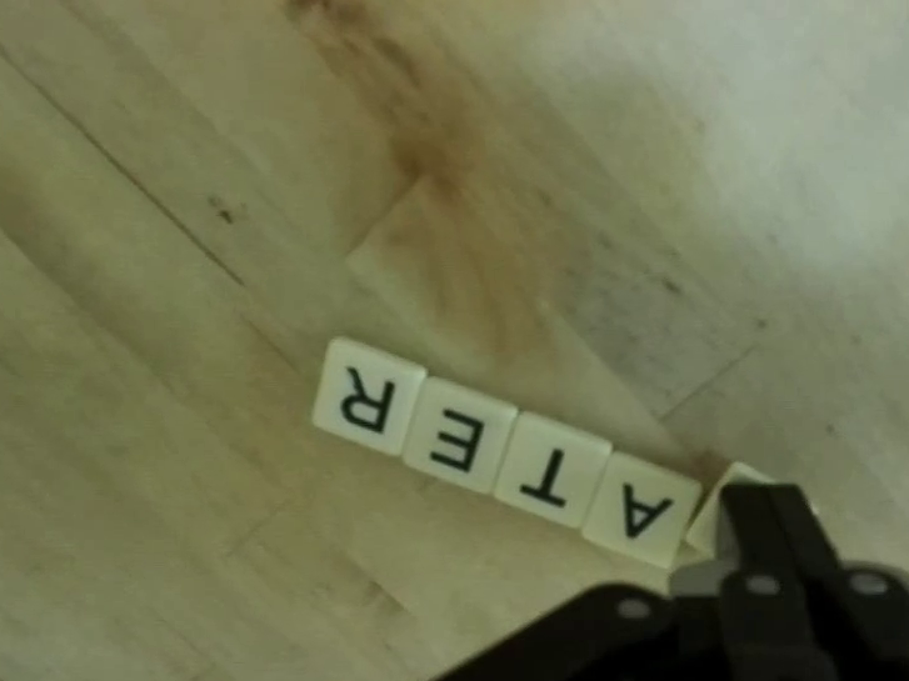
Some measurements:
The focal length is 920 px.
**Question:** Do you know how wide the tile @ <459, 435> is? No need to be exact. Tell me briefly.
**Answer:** About 2 centimeters across.

